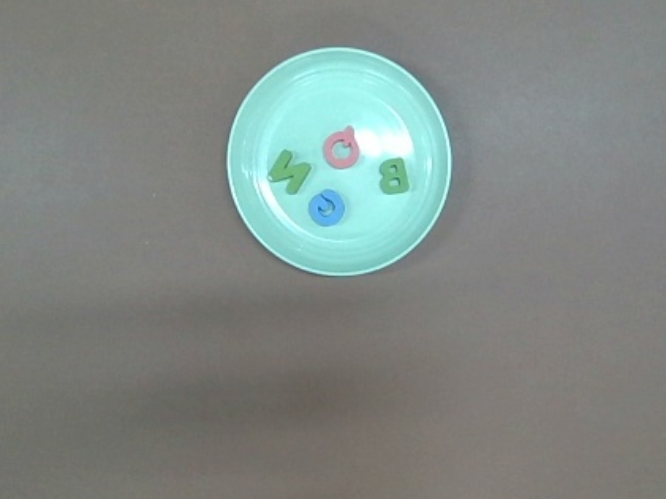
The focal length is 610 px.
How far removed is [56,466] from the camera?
2.057 feet

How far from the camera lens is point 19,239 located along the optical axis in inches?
24.14

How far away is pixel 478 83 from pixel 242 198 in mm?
236

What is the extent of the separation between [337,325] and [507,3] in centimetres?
32.8

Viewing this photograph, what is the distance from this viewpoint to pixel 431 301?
0.570 metres

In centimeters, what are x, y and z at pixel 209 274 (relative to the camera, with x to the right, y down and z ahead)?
(-11.6, 2.5, 59.4)

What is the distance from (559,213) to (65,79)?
0.469 meters

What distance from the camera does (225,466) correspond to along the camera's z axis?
0.606 m

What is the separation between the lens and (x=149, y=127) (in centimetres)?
59.0

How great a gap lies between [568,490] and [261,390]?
0.316m

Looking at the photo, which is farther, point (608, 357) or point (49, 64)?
point (49, 64)

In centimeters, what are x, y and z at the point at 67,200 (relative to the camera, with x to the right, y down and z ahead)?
(-24.8, -4.5, 60.5)

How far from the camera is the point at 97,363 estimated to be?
0.614 metres

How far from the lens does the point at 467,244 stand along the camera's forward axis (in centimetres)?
56.2

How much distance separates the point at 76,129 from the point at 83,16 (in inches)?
3.93

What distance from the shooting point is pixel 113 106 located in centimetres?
59.3

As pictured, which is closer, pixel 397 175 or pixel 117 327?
pixel 397 175

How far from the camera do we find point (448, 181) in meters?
0.534

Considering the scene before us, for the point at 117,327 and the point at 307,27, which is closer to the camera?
the point at 307,27

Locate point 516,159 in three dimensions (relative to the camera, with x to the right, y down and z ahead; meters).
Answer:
(0.167, -0.082, 0.551)

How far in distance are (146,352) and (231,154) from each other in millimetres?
211
